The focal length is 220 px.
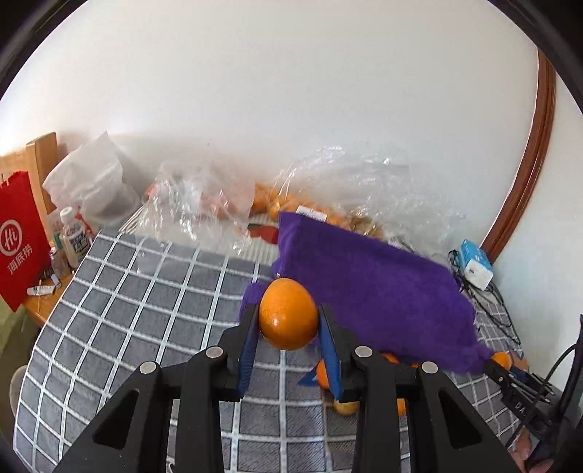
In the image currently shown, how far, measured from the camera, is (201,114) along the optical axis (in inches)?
15.17

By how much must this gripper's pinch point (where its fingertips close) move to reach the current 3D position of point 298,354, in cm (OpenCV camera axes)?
(1.2, 7.5, 9.5)

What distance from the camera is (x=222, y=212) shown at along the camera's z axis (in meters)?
0.324

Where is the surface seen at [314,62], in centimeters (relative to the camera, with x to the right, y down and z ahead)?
(5.1, -37.2, 31.8)

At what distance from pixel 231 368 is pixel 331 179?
41.4 cm

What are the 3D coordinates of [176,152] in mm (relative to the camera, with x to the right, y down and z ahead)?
(-258, -231, 435)

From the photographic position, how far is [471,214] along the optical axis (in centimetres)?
49.0

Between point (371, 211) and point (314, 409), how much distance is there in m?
0.386

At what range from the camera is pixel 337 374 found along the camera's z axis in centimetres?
7.2

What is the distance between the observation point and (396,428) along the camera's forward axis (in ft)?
0.135

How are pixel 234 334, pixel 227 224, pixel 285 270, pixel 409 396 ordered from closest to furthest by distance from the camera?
1. pixel 409 396
2. pixel 234 334
3. pixel 285 270
4. pixel 227 224

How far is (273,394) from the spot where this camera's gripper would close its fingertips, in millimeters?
115

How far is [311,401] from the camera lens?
18.4cm

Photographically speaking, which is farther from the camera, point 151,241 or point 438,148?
point 438,148

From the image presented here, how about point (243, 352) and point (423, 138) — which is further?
point (423, 138)

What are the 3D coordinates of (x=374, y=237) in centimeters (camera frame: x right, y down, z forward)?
(16.3, -2.9, 40.4)

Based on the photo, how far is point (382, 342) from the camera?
220 mm

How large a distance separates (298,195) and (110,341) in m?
0.386

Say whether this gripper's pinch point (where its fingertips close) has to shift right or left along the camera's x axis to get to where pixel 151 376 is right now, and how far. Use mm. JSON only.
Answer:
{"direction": "left", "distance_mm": 48}

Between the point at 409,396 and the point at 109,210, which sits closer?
the point at 409,396

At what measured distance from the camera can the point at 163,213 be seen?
0.290m

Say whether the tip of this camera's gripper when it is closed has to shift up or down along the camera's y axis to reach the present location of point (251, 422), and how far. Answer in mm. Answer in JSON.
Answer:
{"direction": "down", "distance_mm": 116}

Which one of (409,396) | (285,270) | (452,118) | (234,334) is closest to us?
(409,396)

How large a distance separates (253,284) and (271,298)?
127mm

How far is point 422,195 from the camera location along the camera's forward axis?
0.418m

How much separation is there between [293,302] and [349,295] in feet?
0.718

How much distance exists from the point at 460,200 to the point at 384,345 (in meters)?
0.507
